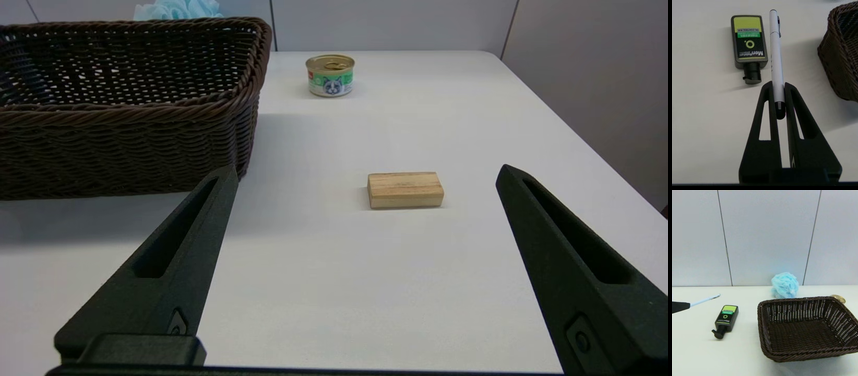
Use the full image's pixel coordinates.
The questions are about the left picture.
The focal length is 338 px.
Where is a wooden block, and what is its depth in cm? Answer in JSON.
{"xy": [406, 189], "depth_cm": 33.1}
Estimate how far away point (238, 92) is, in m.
0.280
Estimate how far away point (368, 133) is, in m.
0.441
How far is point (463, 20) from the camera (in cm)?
64.7
